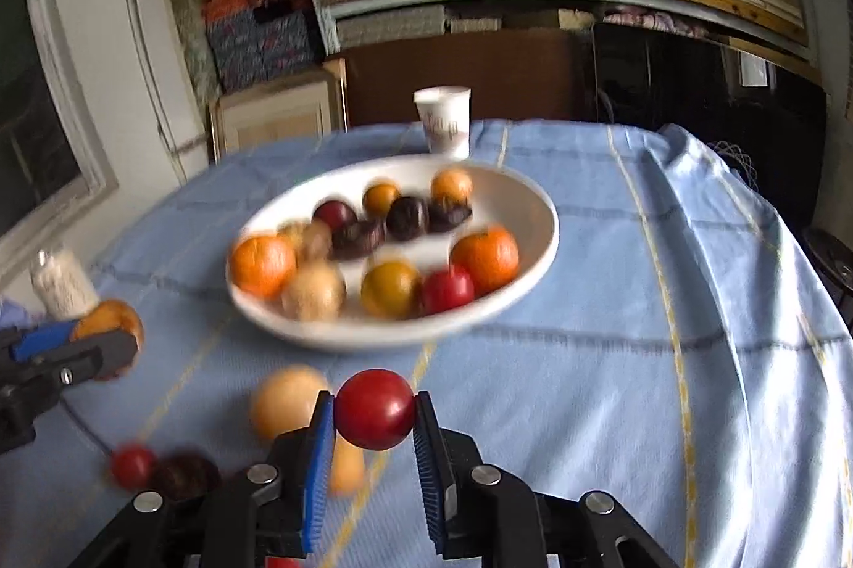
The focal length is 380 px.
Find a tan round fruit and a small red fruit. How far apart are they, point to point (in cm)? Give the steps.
Tan round fruit: at (316, 291), depth ~ 23.5 cm
Small red fruit: at (374, 403), depth ~ 11.5 cm
Difference in the image plane ~ 5.4 cm
Depth difference = 23.5 - 11.5 = 12.0 cm
Straight-line distance = sqrt(difference in the image plane**2 + depth difference**2) = sqrt(5.4**2 + 12.0**2) = 13.2 cm
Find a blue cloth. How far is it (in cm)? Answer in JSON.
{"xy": [679, 366], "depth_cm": 17.0}
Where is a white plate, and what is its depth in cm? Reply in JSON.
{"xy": [508, 199], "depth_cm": 30.7}
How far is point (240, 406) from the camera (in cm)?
22.0
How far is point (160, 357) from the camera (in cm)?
27.1
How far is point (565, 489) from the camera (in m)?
0.145
